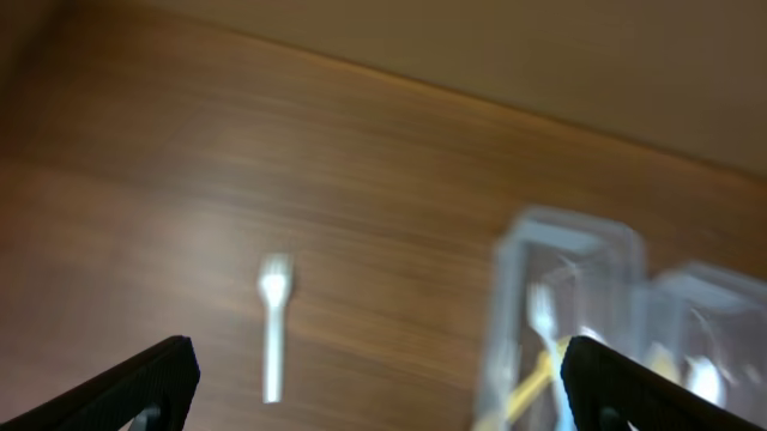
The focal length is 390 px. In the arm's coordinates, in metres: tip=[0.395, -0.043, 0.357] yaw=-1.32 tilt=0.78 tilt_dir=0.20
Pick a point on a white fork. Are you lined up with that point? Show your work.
White fork: at (276, 280)
Where the gripper would land if lowered straight down: (365, 347)
Offset right in the picture ≈ -0.107 m
Offset up in the picture ≈ 0.075 m
Picture right, in the arm's axes = (cos(yaw), sin(yaw)) = (cos(-1.32), sin(-1.32)) = (0.248, -0.969)
Picture up, in the arm's axes = (-sin(yaw), cos(yaw)) = (0.969, 0.248)
Move = offset right × picture right + offset up × picture up = -0.107 × (0.248, -0.969) + 0.075 × (0.969, 0.248) = (0.046, 0.122) m
New position = tip + move = (0.395, -0.043) + (0.046, 0.122) = (0.441, 0.079) m
Length of the move = √(0.046² + 0.122²) = 0.130 m
Lined up (within 0.02 m)? 0.130 ≥ 0.02, so no
